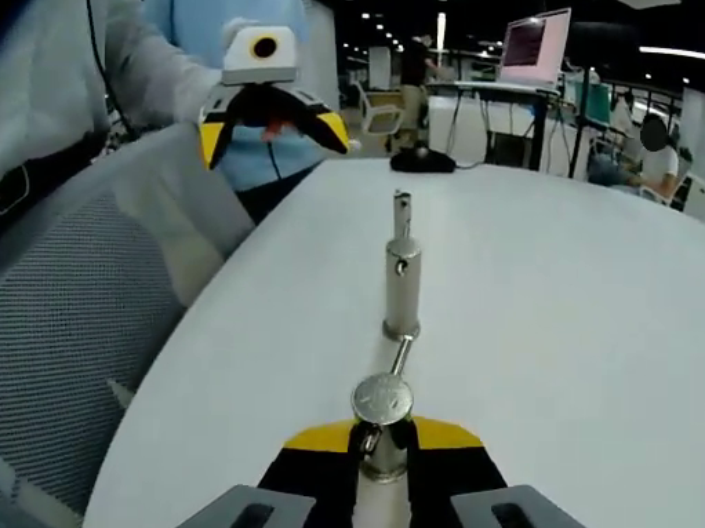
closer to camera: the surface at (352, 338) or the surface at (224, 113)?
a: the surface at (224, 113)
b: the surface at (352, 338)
b
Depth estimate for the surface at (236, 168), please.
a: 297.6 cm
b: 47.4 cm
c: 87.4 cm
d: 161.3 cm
b
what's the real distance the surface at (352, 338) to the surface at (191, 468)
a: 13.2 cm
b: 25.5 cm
a
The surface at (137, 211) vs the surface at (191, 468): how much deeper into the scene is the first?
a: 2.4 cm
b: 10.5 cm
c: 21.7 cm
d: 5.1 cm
b
